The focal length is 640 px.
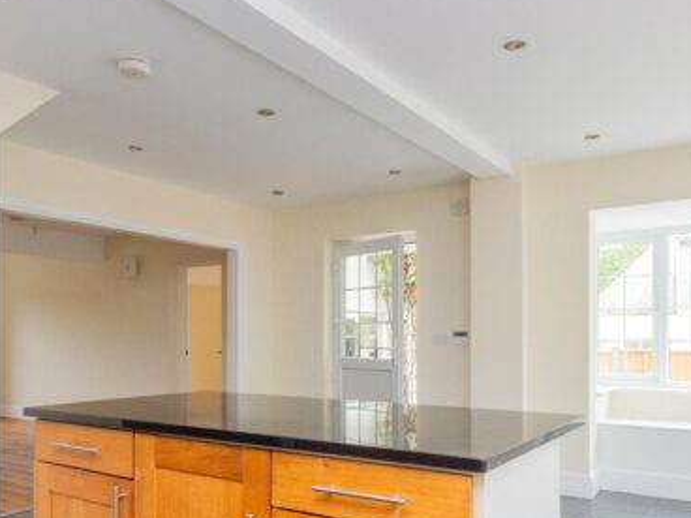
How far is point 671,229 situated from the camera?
18.0ft

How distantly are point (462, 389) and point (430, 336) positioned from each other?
51 centimetres

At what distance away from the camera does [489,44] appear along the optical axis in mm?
2974

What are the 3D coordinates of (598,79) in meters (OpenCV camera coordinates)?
(1.21, -0.85, 3.40)

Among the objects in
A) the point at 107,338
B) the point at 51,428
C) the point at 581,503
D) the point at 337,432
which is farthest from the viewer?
the point at 107,338

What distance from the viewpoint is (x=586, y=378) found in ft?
15.3

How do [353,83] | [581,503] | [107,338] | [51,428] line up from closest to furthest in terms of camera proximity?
[51,428] < [353,83] < [581,503] < [107,338]

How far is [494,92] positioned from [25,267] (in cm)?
711

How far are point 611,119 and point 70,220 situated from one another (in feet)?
11.4

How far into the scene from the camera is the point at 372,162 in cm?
482

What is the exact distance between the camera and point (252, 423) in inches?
68.3

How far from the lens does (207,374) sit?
873cm

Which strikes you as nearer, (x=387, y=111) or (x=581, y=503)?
(x=387, y=111)

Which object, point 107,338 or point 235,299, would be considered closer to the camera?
point 235,299

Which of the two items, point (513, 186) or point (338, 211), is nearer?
point (513, 186)

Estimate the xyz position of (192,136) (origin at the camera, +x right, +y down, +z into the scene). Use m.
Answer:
(-0.98, -0.75, 4.05)

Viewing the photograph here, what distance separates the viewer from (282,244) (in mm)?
6417

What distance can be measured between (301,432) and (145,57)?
2.07m

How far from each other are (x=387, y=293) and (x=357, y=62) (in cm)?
326

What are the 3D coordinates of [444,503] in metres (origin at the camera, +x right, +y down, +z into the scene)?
(0.20, 0.52, 1.33)

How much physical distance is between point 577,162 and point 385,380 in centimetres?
242

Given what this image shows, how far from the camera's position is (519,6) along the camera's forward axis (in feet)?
8.71

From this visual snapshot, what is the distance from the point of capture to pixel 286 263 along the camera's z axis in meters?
6.37
